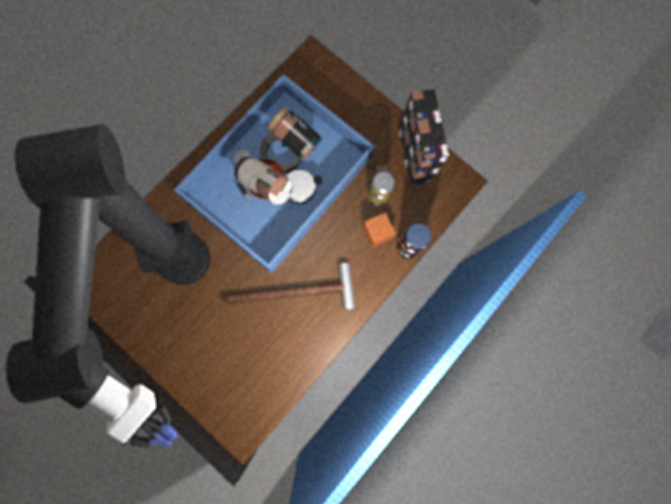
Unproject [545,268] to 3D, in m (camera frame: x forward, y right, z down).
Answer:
(2.144, 0.849, 0.066)

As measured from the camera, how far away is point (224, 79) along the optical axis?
2.242 metres

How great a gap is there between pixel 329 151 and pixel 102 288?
0.659 meters

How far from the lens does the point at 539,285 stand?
2131 millimetres

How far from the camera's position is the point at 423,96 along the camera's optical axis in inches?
47.31

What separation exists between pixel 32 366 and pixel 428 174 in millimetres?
919

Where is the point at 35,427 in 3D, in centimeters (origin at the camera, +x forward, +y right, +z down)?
(197.7, -109.6, 63.8)

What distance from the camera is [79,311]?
0.800 m

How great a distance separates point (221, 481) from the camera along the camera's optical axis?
1.965 metres

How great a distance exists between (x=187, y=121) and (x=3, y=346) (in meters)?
1.115

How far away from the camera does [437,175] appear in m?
1.383

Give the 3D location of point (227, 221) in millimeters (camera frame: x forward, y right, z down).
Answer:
(1340, -272, -78)

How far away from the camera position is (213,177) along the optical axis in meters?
1.359

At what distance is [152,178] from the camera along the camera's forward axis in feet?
7.073

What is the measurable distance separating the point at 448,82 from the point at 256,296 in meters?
1.463

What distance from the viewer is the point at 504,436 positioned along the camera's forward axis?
2.025m
